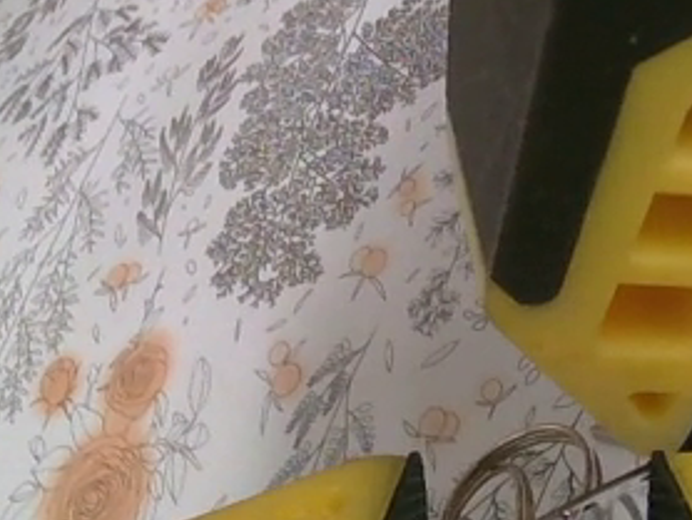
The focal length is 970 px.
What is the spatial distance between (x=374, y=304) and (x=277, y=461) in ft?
0.188

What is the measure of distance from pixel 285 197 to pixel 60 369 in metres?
0.107

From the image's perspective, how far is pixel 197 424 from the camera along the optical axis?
34.8 centimetres

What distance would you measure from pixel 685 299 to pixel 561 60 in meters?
0.034

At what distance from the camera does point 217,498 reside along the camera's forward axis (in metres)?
0.328

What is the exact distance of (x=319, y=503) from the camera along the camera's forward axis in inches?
3.36

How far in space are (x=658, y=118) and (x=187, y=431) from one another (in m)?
0.306

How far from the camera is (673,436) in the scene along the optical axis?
0.307 ft

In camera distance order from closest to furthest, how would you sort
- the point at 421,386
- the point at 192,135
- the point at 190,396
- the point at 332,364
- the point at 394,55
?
the point at 421,386
the point at 332,364
the point at 190,396
the point at 394,55
the point at 192,135

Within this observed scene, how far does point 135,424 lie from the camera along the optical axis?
0.364 metres

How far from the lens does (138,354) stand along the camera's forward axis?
0.381 metres

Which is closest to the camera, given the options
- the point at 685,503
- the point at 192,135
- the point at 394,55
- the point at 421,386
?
the point at 685,503

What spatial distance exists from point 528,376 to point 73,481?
17.1 cm

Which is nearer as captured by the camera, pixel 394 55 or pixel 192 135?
pixel 394 55

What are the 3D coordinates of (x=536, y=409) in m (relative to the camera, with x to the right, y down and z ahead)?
(0.055, 0.043, 0.279)

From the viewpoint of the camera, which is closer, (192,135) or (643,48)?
(643,48)

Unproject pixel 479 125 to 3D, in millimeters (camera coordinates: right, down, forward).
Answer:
(11, -11, 79)

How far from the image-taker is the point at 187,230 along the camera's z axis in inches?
15.81

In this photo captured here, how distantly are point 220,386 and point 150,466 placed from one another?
0.111 ft

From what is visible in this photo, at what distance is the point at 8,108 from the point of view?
1.726 ft

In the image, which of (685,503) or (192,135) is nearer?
(685,503)

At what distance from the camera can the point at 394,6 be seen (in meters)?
0.403

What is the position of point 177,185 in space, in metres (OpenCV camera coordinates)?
(-0.068, -0.032, 0.419)
